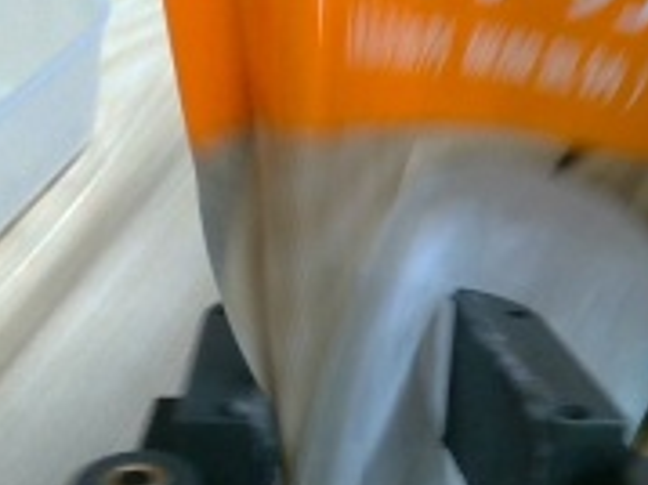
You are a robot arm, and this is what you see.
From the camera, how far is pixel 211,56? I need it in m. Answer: 0.088 m.
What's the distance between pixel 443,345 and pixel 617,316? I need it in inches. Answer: 1.0 in.
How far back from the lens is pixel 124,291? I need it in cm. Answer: 23.3 cm.
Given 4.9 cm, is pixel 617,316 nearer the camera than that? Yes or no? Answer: No.
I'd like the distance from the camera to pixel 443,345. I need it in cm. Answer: 11.0 cm.
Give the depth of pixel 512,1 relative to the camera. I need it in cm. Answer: 8.8 cm.
